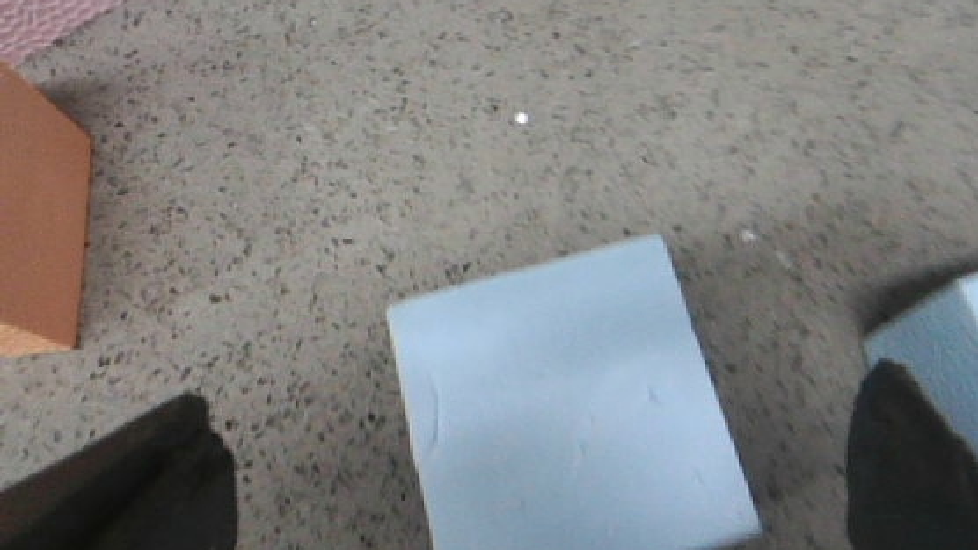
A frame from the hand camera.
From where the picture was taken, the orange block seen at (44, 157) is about 21.8 cm away.
